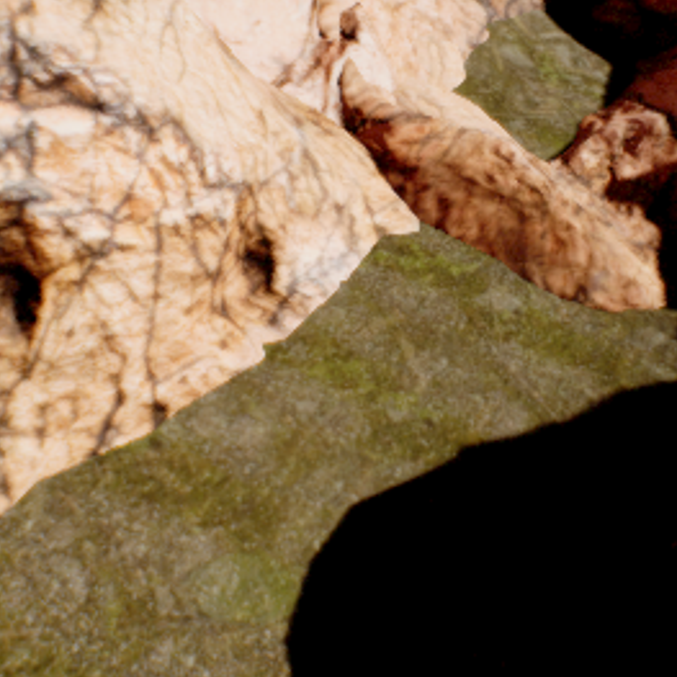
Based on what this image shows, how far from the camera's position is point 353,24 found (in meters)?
18.4

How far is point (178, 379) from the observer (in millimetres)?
13837

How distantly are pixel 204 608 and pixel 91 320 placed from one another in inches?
163

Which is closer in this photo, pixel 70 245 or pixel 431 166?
pixel 70 245

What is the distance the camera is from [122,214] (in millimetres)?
11770

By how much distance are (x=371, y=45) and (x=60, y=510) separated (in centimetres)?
1141

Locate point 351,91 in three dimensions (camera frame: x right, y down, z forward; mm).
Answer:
(296, -5551, 17873)

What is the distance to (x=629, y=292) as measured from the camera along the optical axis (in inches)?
624

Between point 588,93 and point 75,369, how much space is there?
15307mm

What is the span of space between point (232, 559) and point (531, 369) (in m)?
5.96

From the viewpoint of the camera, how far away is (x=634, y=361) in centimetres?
1508

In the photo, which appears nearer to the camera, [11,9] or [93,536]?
[11,9]

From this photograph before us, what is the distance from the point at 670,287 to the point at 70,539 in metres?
11.6

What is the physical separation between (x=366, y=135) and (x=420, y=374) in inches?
231

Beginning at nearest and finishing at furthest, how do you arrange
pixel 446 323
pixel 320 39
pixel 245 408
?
1. pixel 245 408
2. pixel 446 323
3. pixel 320 39

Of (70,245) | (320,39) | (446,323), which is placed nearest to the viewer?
(70,245)

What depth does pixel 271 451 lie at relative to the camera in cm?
1360

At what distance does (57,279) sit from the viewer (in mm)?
11572

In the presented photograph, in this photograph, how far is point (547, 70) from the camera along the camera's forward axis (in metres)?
21.6

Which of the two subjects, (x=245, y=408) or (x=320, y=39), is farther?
(x=320, y=39)

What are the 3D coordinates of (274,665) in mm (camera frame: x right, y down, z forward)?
(-707, 4029, 11704)

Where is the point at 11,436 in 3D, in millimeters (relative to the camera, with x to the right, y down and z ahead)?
(-4327, 1175, 12398)

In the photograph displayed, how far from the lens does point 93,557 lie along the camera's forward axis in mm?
12485
